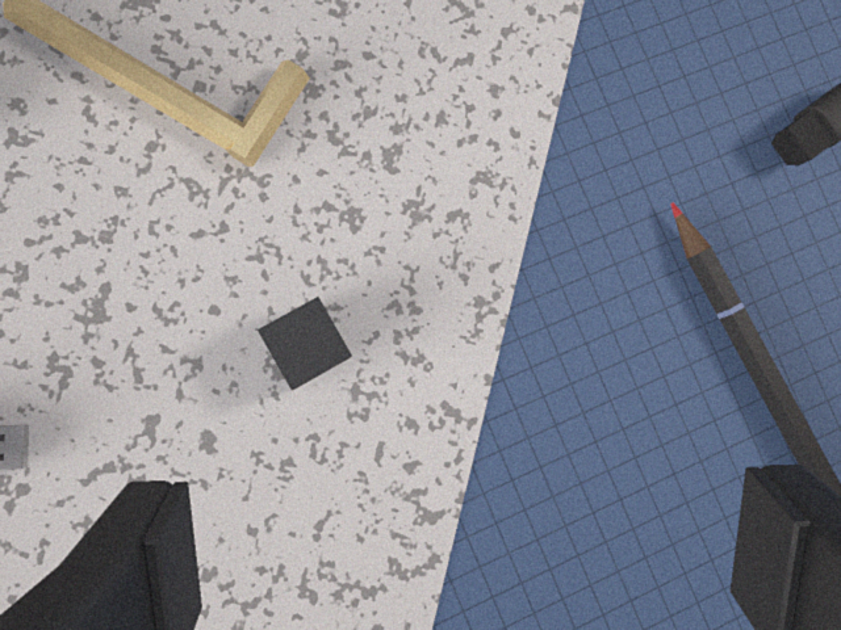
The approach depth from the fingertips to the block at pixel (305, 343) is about 99 millimeters.
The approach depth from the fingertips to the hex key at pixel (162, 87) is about 134 millimeters.
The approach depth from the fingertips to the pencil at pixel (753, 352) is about 122 millimeters.
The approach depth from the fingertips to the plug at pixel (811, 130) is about 147 millimeters.
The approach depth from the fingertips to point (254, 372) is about 113 millimeters.
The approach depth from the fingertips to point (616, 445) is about 115 millimeters.
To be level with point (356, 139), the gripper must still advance 144 millimeters.
